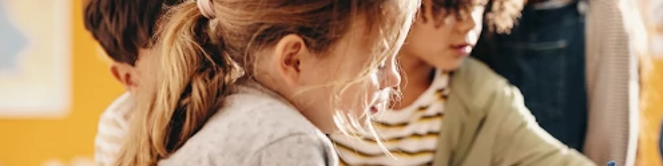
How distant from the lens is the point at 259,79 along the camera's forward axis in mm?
1235

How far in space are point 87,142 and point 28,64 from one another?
423mm

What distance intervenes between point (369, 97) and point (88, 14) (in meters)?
0.76

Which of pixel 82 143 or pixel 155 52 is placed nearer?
pixel 155 52

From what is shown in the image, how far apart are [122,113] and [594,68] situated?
0.83 meters

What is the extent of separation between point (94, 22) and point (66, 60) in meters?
4.22

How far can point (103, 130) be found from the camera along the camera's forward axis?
1824 millimetres

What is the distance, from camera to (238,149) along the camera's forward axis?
1116mm

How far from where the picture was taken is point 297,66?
1212 millimetres

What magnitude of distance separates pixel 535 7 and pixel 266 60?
1.07 metres

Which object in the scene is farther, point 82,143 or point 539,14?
point 82,143

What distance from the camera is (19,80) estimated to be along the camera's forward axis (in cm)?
608

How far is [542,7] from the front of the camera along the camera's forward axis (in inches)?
86.8

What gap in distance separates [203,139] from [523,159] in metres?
0.78

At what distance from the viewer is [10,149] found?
611 centimetres

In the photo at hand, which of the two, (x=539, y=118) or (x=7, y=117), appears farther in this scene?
(x=7, y=117)

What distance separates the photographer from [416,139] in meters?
1.82

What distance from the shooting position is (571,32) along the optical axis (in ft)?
7.26

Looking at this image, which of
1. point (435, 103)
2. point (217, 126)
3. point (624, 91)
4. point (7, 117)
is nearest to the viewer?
point (217, 126)

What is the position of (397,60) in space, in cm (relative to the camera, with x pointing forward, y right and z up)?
(183, 9, 3)

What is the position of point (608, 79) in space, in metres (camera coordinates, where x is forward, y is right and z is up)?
(2.20, 0.46, 0.01)

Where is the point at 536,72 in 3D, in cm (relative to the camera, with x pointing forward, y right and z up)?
(220, 34, 2)

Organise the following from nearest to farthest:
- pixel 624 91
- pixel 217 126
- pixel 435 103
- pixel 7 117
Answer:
pixel 217 126 < pixel 435 103 < pixel 624 91 < pixel 7 117
